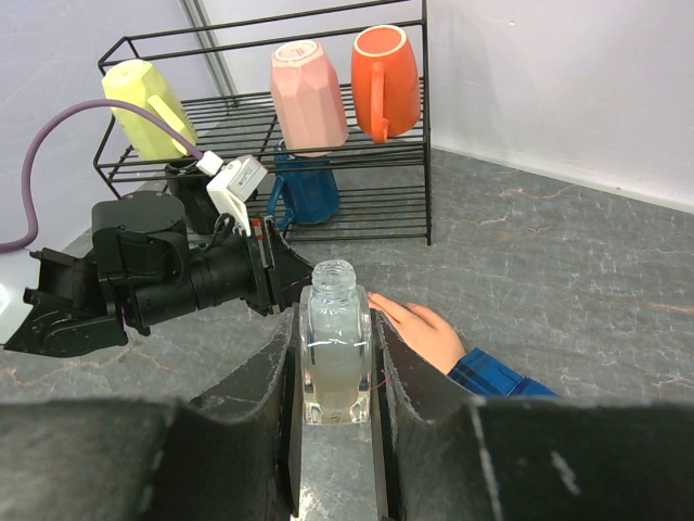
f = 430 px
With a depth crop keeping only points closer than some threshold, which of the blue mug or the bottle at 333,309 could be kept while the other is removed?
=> The bottle.
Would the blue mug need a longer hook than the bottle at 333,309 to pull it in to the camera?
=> Yes.
